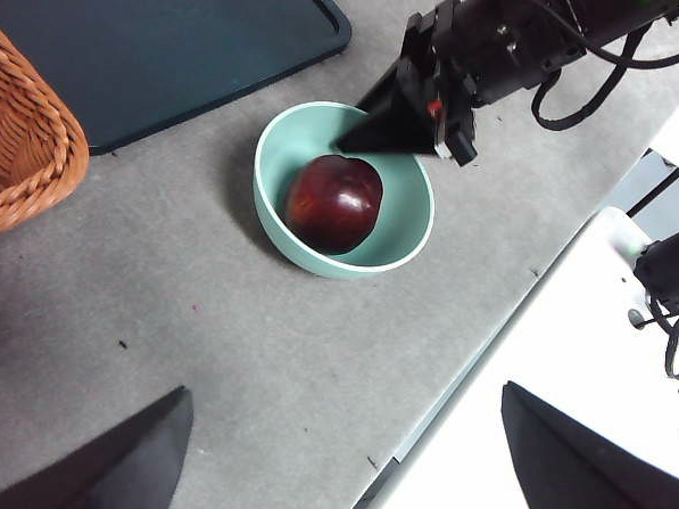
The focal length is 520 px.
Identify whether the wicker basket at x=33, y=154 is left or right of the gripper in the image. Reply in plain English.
To line up with the wicker basket at x=33, y=154, the gripper must shift left.
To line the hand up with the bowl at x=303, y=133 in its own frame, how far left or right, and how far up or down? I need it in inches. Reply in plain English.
Aligning the claw with the bowl at x=303, y=133 in the tool frame takes 1.2 inches to the left and 1.5 inches up.
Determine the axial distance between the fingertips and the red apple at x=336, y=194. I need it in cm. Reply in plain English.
Projected onto the approach axis, the distance from the fingertips to the red apple at x=336, y=194 comes to 20.3 centimetres.
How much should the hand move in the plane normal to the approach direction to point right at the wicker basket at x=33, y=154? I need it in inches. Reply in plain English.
Aligning the claw with the wicker basket at x=33, y=154 in the gripper frame takes 6.2 inches to the left and 1.4 inches up.
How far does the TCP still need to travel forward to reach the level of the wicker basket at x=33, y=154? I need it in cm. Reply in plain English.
In the pointing direction, the distance still to close between the jaws and the wicker basket at x=33, y=154 is 15.8 centimetres.
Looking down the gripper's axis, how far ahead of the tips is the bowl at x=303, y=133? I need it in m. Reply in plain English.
Along the gripper's pointing direction, the bowl at x=303, y=133 lies ahead of the fingertips by 0.254 metres.
